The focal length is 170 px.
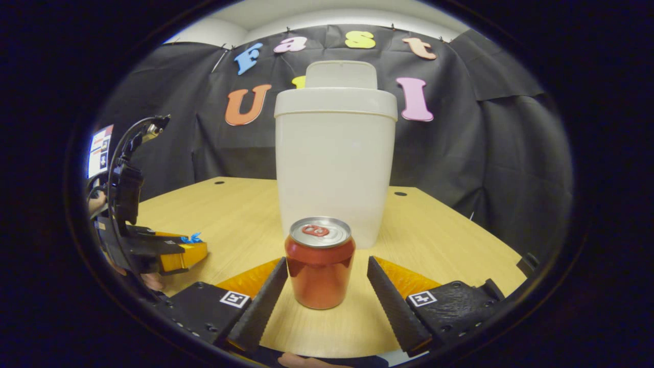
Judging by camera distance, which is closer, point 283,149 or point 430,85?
point 283,149

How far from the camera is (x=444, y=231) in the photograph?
0.33 m

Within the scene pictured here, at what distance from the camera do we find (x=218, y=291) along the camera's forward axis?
0.204 ft

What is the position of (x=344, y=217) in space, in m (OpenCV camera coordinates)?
(0.028, 0.054, 0.276)

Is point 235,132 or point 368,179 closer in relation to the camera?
point 368,179

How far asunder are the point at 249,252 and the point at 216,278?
0.09 m

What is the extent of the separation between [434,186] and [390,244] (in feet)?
2.07

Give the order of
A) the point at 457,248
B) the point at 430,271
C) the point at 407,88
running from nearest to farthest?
1. the point at 430,271
2. the point at 457,248
3. the point at 407,88

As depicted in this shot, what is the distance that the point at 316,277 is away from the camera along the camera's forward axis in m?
0.12

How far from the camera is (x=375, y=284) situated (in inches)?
4.45

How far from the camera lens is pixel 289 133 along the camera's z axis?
23.5cm

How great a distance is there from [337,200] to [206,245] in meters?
0.25

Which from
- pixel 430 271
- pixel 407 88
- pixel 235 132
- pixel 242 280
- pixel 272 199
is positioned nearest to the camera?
pixel 242 280

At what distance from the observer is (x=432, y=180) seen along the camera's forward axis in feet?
2.39

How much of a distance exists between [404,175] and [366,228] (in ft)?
1.98

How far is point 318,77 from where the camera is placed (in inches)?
13.79

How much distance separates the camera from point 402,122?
665mm

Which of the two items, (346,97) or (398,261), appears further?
(398,261)

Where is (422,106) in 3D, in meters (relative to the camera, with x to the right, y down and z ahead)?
(0.466, -0.469, 0.605)

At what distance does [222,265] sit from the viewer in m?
0.20

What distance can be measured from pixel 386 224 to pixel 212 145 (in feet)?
3.56

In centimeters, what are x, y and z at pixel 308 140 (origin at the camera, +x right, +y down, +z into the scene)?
(-3.1, -8.4, 23.6)

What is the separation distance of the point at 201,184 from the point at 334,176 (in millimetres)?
814
